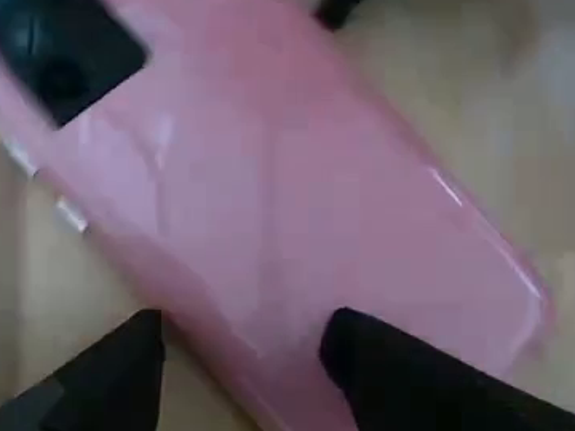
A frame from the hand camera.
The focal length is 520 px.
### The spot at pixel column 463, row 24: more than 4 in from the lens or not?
Yes

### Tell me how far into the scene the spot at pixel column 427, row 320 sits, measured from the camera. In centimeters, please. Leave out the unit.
11.9

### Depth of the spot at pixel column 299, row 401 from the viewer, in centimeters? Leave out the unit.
10.6

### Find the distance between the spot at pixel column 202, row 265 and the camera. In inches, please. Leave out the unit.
4.2

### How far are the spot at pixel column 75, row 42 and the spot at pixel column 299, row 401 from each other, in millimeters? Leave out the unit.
90

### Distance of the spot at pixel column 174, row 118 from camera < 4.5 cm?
No

